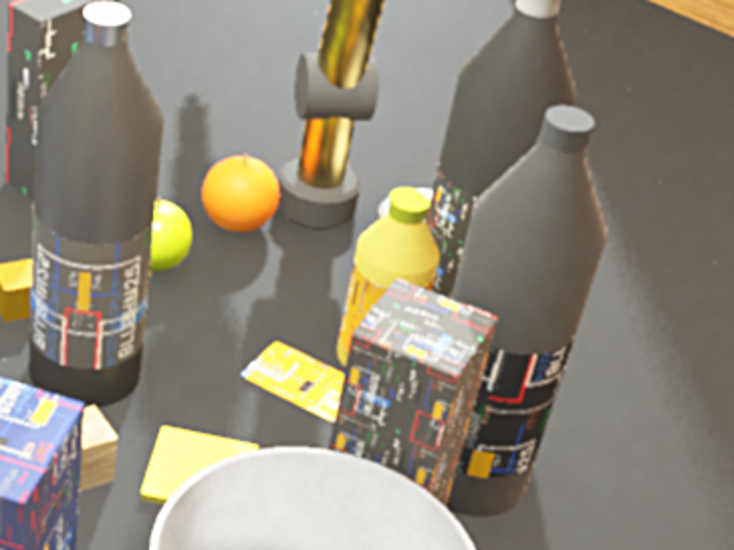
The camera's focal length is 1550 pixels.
What's the distance to the surface at (226, 212) from the camera position? 4.4 feet
What depth would a depth sensor at the camera report for the surface at (220, 97)? 5.1 feet
For the surface at (236, 97) and the surface at (353, 414), how much farther from the camera is the first? 1.9 feet
What distance is the surface at (285, 79) from the camera at? 5.3 feet
